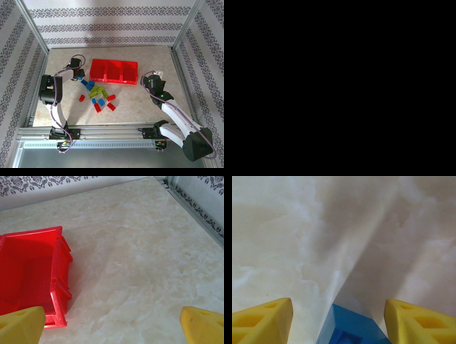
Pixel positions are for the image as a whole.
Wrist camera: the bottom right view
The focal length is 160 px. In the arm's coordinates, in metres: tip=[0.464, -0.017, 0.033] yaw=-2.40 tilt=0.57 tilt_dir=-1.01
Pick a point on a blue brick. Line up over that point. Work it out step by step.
Blue brick: pixel (352, 328)
Where the gripper would land: (338, 306)
Offset right in the image: about 0.005 m
Offset up in the image: about -0.006 m
Image right, in the arm's axes = (cos(yaw), sin(yaw)) = (cos(-2.40), sin(-2.40)) = (-0.737, -0.675)
Image up, in the arm's axes = (-sin(yaw), cos(yaw)) = (0.675, -0.737)
Move = offset right * image right + offset up * image up = 0.005 * (-0.737, -0.675) + (-0.006) * (0.675, -0.737) = (-0.008, 0.001) m
New position = tip + move = (0.464, -0.017) + (-0.008, 0.001) = (0.456, -0.016) m
Distance to move = sqrt((-0.008)^2 + 0.001^2) = 0.008 m
Lined up to begin with (within 0.02 m)? 0.008 < 0.02, so yes
